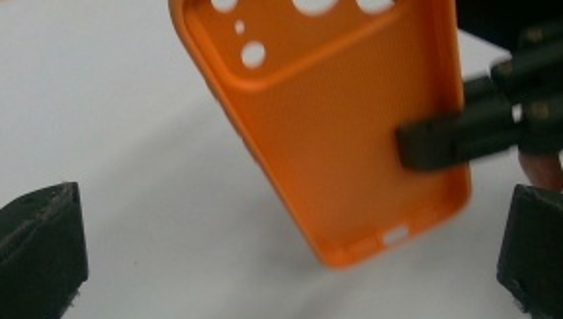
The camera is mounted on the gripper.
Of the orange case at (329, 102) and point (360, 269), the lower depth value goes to the orange case at (329, 102).
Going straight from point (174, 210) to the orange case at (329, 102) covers 12.4 centimeters.
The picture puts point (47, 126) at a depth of 25.2 centimeters.
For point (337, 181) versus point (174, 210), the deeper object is point (174, 210).
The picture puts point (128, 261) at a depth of 20.7 centimeters.
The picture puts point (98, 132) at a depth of 25.7 centimeters.
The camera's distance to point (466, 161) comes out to 16.3 centimeters.
